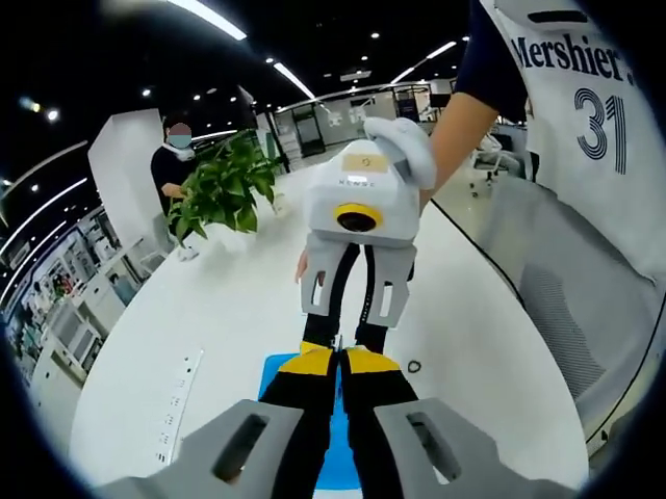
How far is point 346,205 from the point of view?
12.3 cm

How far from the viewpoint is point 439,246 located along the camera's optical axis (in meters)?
0.434

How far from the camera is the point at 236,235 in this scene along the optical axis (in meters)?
0.803

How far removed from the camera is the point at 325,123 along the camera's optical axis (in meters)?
5.393

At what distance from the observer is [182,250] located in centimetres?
78.6

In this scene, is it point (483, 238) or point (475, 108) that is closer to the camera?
point (475, 108)

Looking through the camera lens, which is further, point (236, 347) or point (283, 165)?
point (283, 165)

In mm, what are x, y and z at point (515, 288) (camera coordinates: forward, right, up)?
(293, 321, -68)

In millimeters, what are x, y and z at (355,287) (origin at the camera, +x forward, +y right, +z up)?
(403, 35, -68)

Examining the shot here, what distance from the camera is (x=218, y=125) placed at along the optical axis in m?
4.077

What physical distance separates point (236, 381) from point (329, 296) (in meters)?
0.256

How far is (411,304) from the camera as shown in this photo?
0.334m

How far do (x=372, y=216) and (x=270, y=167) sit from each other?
0.584m

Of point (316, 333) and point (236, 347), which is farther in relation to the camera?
point (236, 347)

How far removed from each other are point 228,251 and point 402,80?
6375 mm

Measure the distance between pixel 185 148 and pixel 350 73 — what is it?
4905 mm

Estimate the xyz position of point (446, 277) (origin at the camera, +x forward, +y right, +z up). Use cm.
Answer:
(35.7, 19.8, -4.7)

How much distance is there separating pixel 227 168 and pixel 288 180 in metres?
0.941

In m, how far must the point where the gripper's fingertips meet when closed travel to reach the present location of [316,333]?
0.043

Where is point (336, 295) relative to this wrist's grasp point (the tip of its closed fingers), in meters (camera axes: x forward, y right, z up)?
(0.050, -0.004, 0.024)

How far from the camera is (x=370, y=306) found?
15.4 centimetres

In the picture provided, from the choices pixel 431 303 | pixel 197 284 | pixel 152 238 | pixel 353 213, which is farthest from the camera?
pixel 152 238

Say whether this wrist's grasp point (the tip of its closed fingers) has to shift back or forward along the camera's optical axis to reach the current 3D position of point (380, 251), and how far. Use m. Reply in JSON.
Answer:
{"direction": "forward", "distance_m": 0.051}

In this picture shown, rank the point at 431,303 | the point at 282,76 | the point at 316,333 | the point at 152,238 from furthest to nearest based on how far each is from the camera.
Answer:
the point at 282,76 → the point at 152,238 → the point at 431,303 → the point at 316,333

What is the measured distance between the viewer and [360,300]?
37.2cm

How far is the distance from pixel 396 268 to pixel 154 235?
254.5 cm

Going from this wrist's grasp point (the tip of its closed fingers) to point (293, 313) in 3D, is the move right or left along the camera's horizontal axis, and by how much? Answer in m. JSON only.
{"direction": "left", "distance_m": 0.081}
